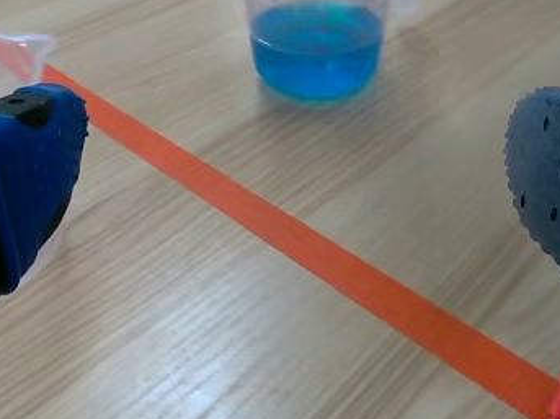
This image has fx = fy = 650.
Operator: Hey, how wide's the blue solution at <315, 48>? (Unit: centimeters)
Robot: 7.2
